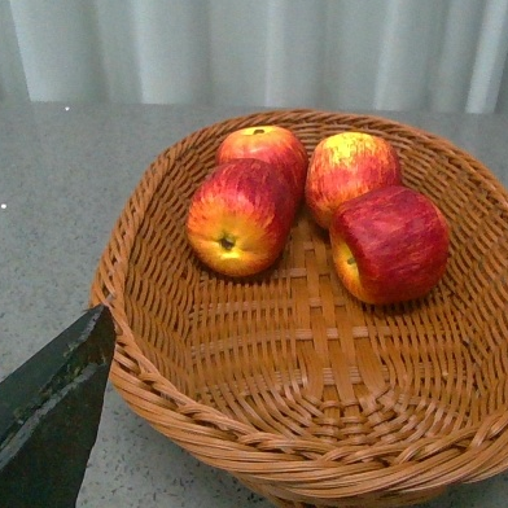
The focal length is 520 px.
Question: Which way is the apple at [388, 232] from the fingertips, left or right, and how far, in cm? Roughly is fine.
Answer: Right 5 cm

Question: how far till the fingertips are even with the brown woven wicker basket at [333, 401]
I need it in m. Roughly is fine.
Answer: 0.10 m

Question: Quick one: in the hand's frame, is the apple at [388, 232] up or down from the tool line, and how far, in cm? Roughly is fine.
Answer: Down 9 cm

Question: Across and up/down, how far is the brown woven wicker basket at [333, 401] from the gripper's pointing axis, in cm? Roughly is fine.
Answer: Right 2 cm / down 14 cm

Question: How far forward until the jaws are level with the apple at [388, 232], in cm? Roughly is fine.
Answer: 16 cm

